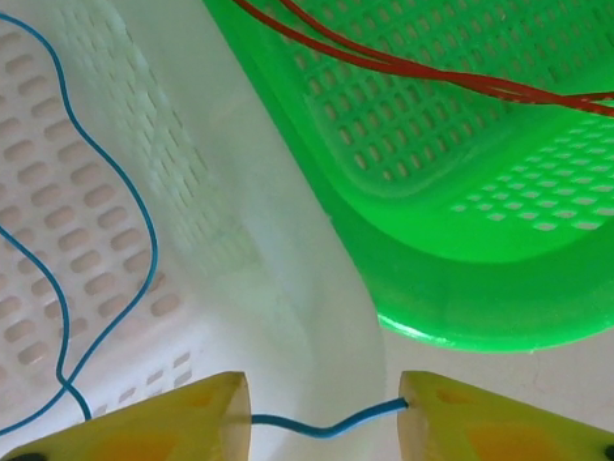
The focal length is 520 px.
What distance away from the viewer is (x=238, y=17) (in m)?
0.195

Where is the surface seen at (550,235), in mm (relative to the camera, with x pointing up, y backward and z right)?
(-1, -134, 64)

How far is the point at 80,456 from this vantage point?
0.066 metres

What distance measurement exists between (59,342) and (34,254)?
3.3 cm

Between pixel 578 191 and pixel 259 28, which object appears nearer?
pixel 578 191

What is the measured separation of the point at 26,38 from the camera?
0.612 feet

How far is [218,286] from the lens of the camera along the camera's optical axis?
0.184m

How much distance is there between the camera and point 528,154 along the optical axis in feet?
0.661

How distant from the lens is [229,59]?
3.81 inches

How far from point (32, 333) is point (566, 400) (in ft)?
0.693

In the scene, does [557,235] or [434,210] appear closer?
[557,235]

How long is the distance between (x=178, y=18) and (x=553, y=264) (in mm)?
99

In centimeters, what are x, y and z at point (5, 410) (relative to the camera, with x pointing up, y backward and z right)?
(-6.3, -18.4, -10.6)

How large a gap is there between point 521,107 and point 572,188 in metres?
0.067

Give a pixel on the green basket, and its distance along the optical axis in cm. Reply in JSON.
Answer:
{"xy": [511, 301], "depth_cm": 11.4}

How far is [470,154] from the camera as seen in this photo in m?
0.209

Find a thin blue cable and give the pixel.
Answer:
(152, 235)

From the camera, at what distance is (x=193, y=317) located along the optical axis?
19.5cm

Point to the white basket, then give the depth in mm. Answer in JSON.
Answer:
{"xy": [238, 195], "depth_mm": 103}
